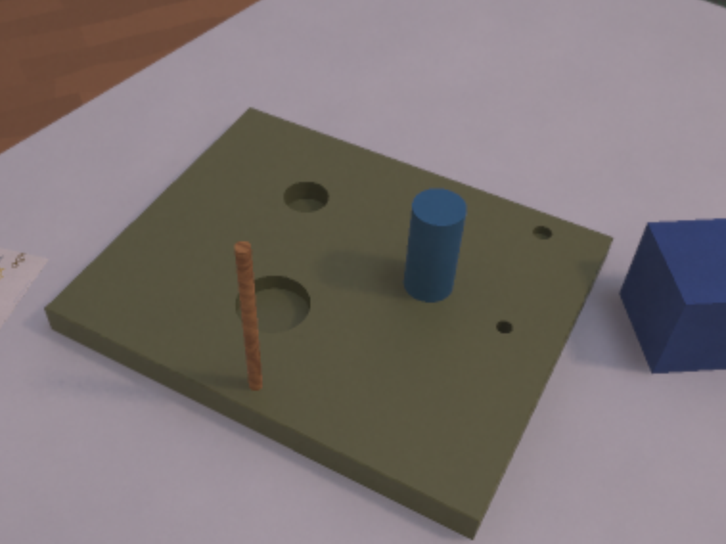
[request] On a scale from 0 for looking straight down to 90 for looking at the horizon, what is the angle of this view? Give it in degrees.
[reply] Approximately 43°.
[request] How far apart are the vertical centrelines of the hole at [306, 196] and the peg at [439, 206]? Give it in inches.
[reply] Approximately 3 inches.
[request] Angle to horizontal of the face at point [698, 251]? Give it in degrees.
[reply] Approximately 0°.
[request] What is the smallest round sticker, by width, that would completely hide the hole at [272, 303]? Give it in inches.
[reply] Approximately 1 inch.
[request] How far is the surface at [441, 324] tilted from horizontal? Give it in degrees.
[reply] Approximately 0°.
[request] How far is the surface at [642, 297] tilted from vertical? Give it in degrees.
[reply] Approximately 0°.
